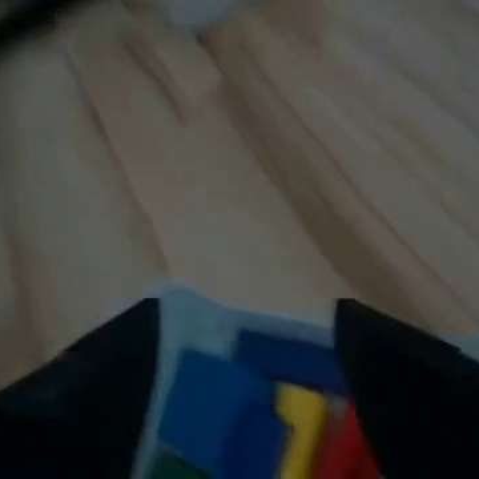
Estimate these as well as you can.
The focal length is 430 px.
Operator: Work out how the tool tip must move in its own frame to touch the yellow block @ (302, 406). Give it in m. Roughly is fine.
Robot: 0.04 metres to the right, 0.11 metres down and 0.10 metres forward.
